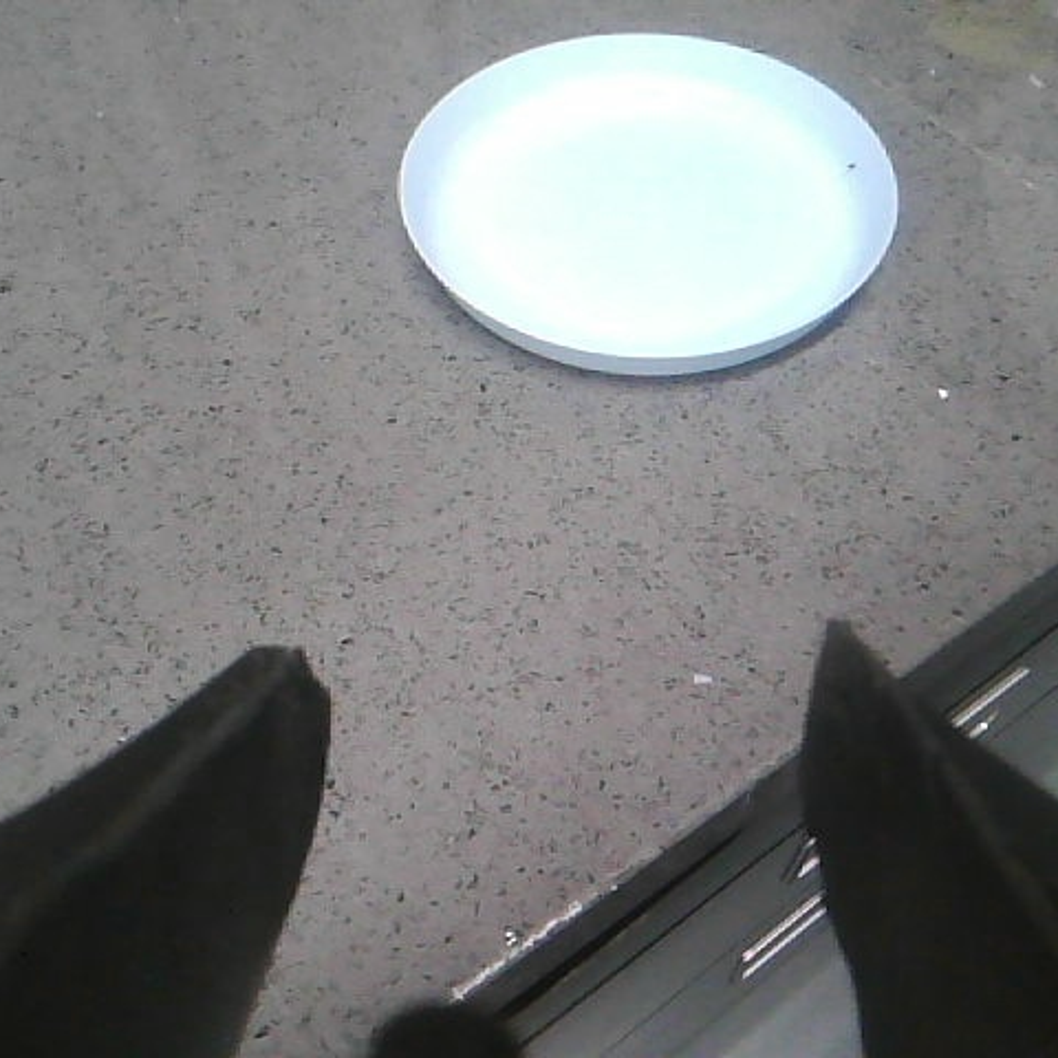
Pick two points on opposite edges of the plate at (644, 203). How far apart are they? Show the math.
Real size: about 18.2 cm
Edges: (400, 203), (895, 203)
Size in the image = 895 - 400 = 495 px
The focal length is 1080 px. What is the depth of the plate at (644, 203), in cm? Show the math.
Distance from the camera = focal length * real size / size in the image = 1080 * 18.2 / 495 = 39.7 cm
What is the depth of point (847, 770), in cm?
10.7
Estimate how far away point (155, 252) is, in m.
0.41
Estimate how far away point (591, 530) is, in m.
0.33
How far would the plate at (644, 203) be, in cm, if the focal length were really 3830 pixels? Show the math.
Distance from the camera = focal length * real size / size in the image = 3830 * 18.2 / 495 = 140.8 cm
